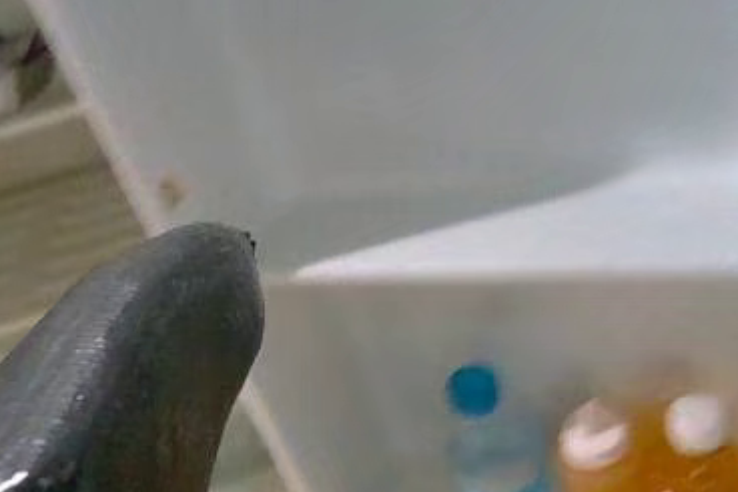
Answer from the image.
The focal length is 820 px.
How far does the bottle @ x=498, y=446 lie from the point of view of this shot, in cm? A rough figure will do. 50cm.
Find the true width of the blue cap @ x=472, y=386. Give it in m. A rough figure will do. 0.03m.
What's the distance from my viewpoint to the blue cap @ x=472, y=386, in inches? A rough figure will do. 19in.
